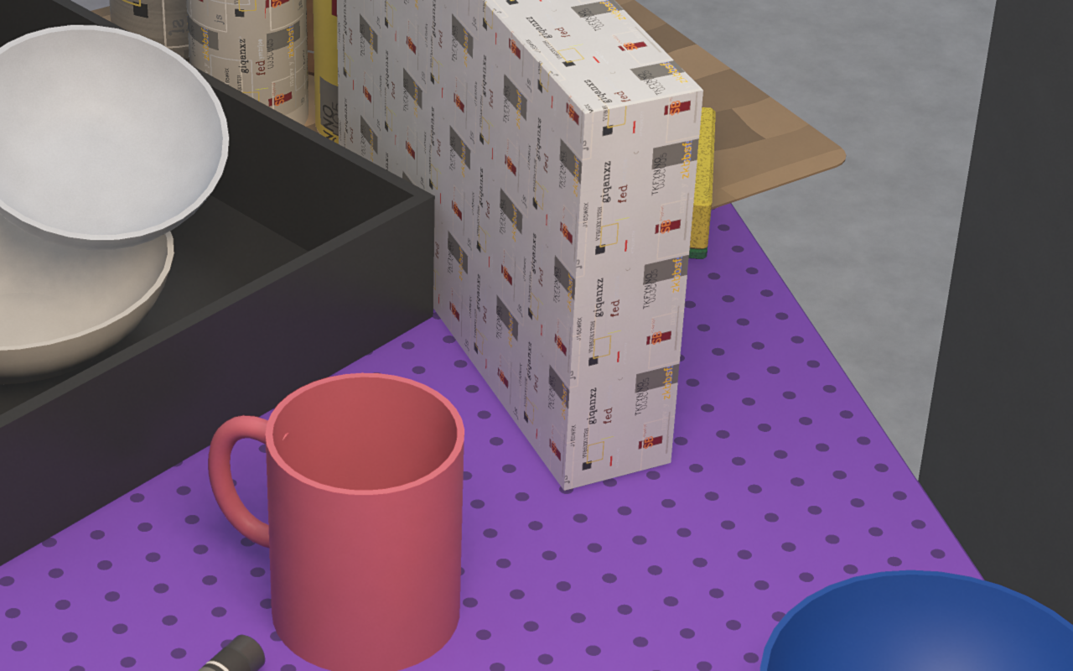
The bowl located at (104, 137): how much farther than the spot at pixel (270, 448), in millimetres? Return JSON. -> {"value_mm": 250}
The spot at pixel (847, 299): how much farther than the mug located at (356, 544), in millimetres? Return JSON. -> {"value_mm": 1923}
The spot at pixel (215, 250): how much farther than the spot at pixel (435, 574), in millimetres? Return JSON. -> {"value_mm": 272}
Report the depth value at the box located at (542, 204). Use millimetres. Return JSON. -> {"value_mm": 1119}
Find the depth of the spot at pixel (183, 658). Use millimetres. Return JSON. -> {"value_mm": 1072}
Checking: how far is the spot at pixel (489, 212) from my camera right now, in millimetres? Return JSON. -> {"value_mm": 1185}
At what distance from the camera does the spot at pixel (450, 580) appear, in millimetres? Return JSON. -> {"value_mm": 1068}
